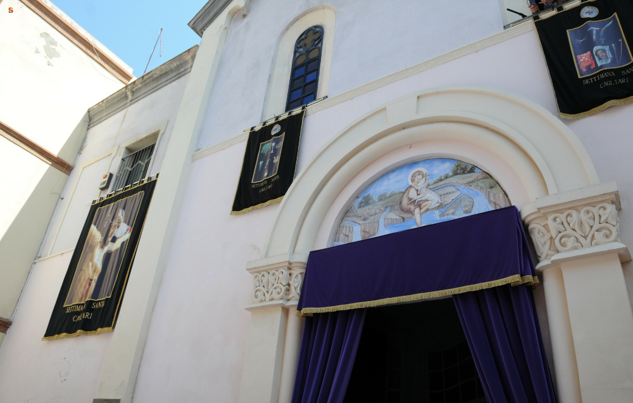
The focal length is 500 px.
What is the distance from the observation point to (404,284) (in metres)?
5.20

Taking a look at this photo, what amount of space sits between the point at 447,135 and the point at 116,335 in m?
5.75

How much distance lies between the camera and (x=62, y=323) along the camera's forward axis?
918 centimetres

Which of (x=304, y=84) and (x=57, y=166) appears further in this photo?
(x=57, y=166)

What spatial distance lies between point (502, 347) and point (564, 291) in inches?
28.3

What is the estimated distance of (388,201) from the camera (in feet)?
20.1

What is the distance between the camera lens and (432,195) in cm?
577

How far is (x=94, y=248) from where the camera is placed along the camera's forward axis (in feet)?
32.0

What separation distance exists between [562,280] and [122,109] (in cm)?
1164

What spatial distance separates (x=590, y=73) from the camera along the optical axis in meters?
5.29

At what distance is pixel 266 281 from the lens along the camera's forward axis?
6.24 metres

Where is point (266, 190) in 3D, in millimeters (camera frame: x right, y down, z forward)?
(-747, -164, 7410)

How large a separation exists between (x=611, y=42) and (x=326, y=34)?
4908 mm

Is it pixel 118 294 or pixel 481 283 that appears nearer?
pixel 481 283

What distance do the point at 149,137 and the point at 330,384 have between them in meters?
7.93

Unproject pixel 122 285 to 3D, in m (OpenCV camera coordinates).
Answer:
(-3.27, 1.41, 8.41)

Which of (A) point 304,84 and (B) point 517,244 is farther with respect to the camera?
(A) point 304,84

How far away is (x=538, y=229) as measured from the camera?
4609 millimetres

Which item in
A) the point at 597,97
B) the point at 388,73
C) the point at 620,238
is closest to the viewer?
the point at 620,238

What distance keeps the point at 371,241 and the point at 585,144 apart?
2412mm

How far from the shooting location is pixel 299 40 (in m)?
9.53

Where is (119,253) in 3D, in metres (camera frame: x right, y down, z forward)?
(-3.55, 0.94, 9.01)

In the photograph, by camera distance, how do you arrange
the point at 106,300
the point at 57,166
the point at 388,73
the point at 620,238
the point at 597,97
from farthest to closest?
the point at 57,166 > the point at 106,300 > the point at 388,73 > the point at 597,97 > the point at 620,238
